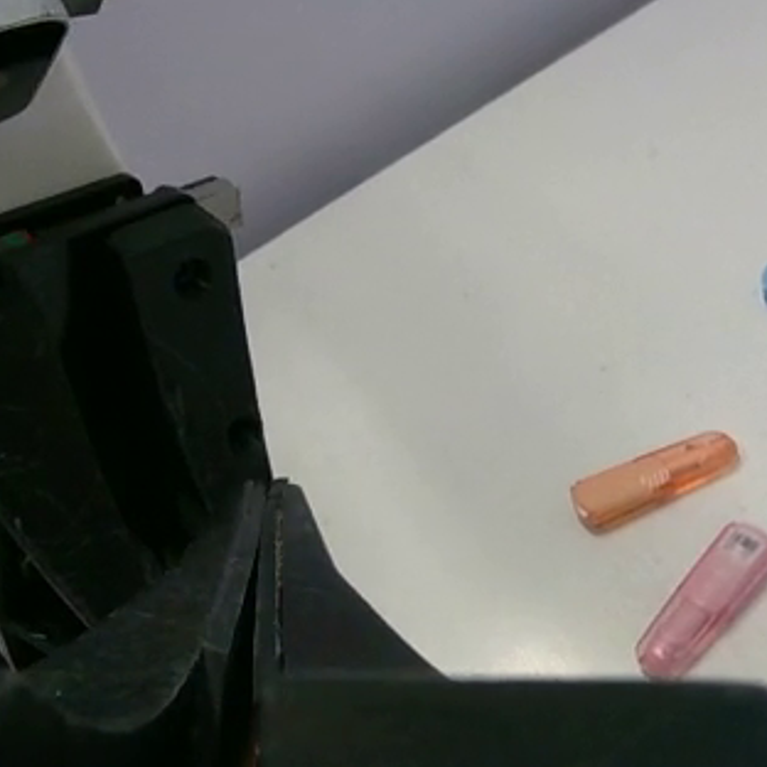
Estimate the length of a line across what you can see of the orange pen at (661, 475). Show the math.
Physical span ≈ 8.6 cm
Endpoints: (576, 512), (734, 444)
Apparent span = √((734 - 576)² + (512 - 444)²) = 172 px
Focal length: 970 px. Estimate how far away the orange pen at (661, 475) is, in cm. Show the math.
Distance from the camera = focal length × physical span / apparent span = 970 × 8.6 / 172 = 48.5 cm
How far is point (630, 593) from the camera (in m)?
0.460
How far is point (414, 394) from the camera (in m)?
0.597
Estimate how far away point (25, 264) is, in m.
0.163
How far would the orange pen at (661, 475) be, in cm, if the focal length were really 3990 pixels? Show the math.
Distance from the camera = focal length × physical span / apparent span = 3990 × 8.6 / 172 = 199.5 cm
